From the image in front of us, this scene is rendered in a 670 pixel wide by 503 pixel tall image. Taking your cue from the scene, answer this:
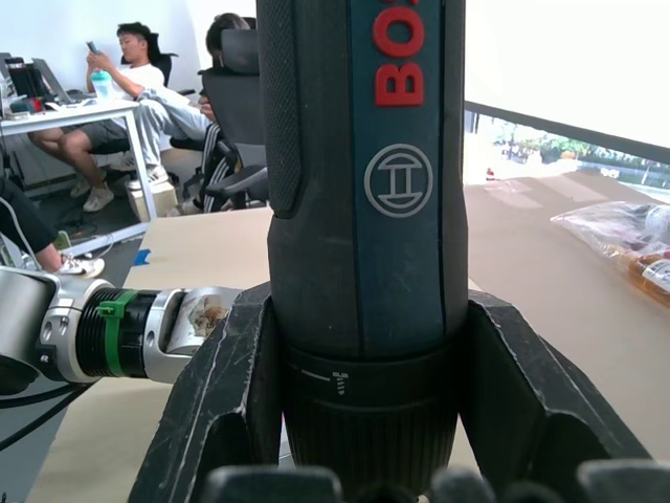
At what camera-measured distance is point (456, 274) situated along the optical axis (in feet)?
0.24

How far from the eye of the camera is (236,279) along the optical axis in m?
0.49

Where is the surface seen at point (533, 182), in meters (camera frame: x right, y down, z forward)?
(0.356, -0.116, 0.739)

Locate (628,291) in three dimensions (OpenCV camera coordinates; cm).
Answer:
(31.0, 4.7, 43.2)

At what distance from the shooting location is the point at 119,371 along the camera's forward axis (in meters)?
0.26

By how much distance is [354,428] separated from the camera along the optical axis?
2.99 inches

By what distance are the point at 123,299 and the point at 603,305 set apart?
1.431ft

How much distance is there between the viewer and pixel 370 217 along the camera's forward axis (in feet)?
0.22

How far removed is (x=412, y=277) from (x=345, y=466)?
1.60 inches

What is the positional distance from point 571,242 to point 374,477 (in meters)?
0.54

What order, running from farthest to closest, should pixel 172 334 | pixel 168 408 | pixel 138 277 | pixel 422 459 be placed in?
pixel 138 277
pixel 172 334
pixel 422 459
pixel 168 408

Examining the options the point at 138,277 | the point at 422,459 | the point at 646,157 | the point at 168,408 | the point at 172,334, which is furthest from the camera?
the point at 646,157

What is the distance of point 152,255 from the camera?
54.0cm

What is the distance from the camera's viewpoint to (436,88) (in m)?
0.07

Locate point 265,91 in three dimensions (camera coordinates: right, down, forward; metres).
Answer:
(-0.012, -0.026, 0.070)

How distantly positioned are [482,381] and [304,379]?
0.106 feet

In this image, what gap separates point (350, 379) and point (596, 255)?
0.53 meters

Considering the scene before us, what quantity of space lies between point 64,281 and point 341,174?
0.904ft

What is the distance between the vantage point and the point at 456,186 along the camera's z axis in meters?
0.07

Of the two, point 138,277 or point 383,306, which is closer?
point 383,306

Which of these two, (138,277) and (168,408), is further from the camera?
(138,277)

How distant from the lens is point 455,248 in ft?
0.24
